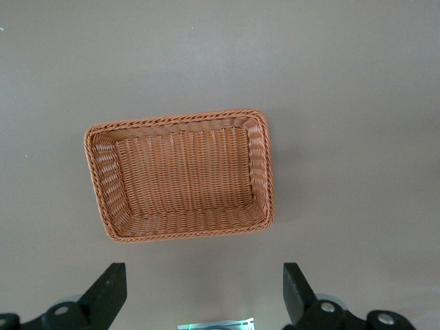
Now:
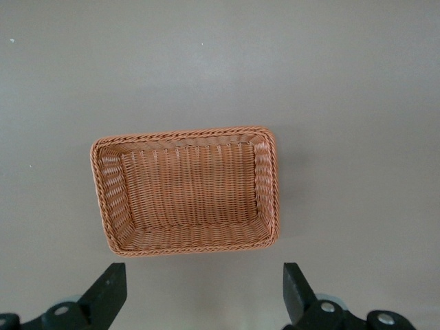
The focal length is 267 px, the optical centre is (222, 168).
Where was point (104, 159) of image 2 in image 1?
[98, 146]
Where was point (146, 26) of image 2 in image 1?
[136, 11]
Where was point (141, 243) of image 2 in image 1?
[138, 229]
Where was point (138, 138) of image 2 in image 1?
[131, 124]
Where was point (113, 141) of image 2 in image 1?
[106, 127]
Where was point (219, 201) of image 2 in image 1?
[215, 186]
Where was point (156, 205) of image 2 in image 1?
[152, 191]
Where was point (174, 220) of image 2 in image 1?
[171, 206]
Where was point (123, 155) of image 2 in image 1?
[117, 143]
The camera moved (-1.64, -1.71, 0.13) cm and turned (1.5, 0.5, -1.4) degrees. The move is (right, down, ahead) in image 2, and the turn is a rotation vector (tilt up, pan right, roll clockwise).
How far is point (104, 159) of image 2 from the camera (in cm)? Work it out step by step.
Same point in image 1: (98, 146)
Lens distortion: small
Corrected for the turn = (98, 146) rotated by (-1.5, -0.5, 1.4) degrees = (96, 150)
Shift in y = 150 - 159 = -9 px, too small to triangulate
Depth by eye ≈ 50.4 cm
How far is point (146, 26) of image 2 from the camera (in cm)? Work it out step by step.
Same point in image 1: (136, 11)
Lens distortion: small
Corrected for the turn = (136, 11) rotated by (-1.5, -0.5, 1.4) degrees = (138, 18)
Shift in x = 138 - 146 = -8 px, too small to triangulate
Depth by eye ≈ 49.9 cm
